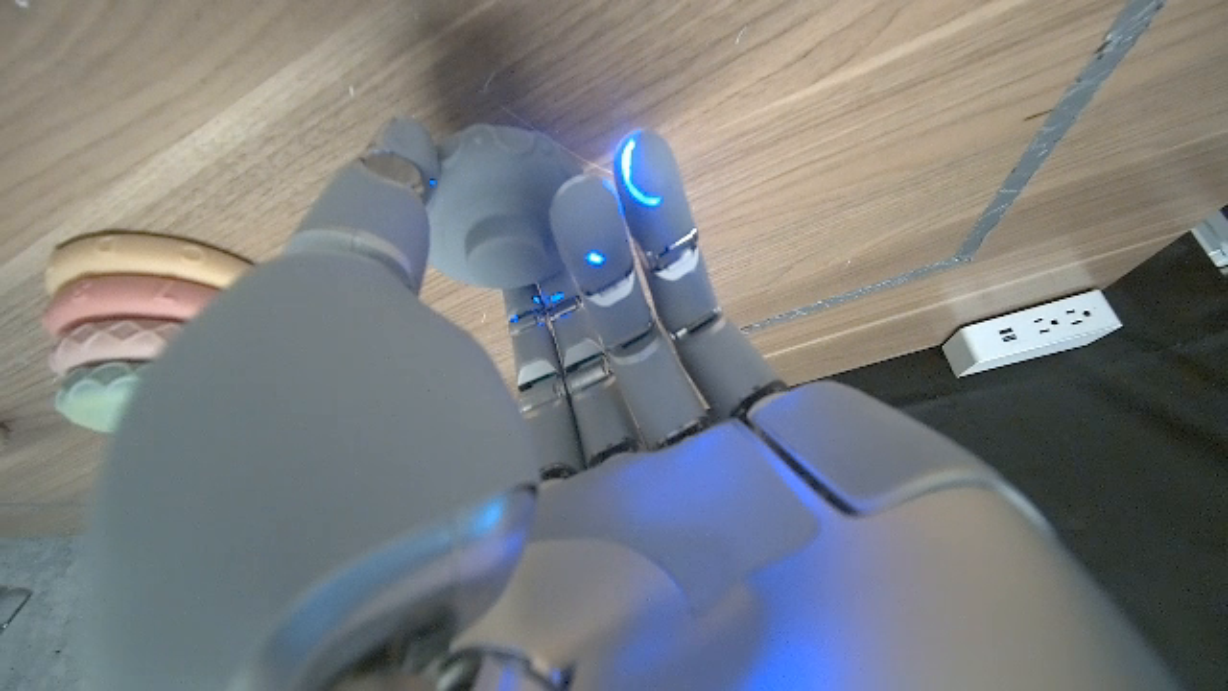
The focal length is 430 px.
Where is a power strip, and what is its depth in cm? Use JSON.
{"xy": [1031, 329], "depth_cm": 49.1}
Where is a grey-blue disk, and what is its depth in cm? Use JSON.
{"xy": [492, 202], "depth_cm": 12.8}
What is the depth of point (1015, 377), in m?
0.536
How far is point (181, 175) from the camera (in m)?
0.177
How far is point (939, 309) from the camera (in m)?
0.462
